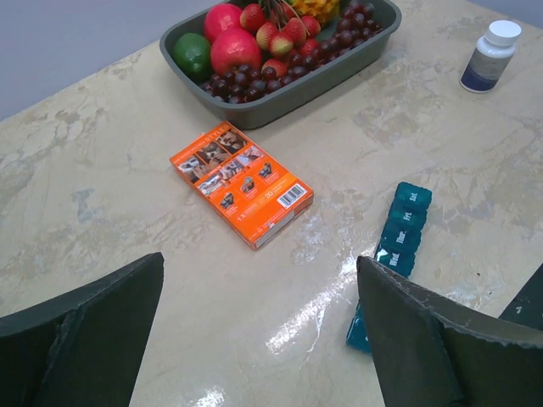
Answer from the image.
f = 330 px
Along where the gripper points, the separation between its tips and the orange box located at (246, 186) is 21.0 centimeters.
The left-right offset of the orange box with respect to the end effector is 2.8 centimeters to the left.
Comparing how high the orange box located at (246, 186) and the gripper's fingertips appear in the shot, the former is higher.
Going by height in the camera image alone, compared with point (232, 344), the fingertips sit higher.
